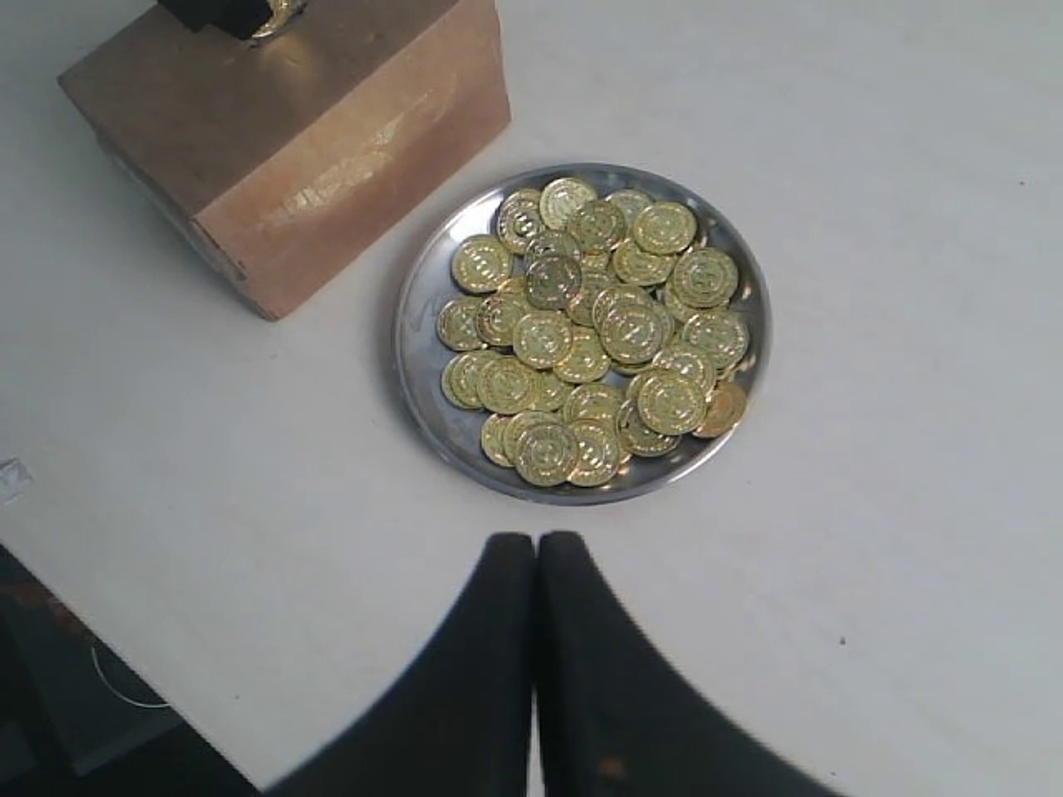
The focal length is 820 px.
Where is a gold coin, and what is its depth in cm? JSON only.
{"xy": [482, 264], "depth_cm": 47.0}
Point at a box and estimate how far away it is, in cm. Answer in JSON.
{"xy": [286, 150], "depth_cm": 39.7}
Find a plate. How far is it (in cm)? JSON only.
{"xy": [449, 427], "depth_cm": 43.4}
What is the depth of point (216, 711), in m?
0.40
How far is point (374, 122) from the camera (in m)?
0.43
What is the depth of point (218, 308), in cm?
49.0
